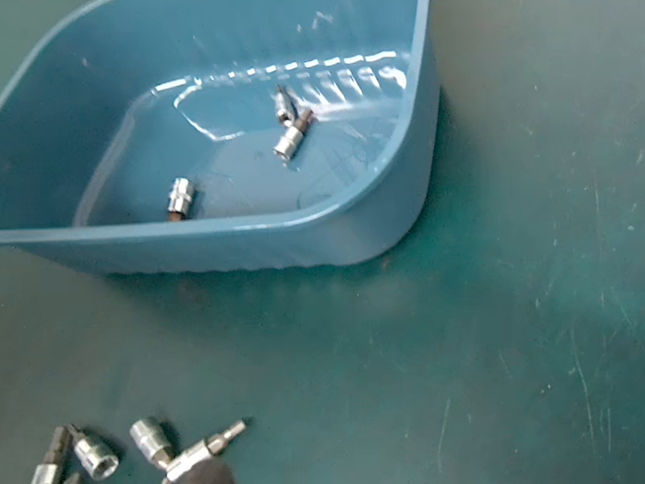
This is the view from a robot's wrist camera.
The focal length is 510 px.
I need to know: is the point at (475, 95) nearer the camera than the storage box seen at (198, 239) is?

No.

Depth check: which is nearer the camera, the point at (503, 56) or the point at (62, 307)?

It's the point at (503, 56).

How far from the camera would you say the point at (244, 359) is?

It's about 275 mm away.

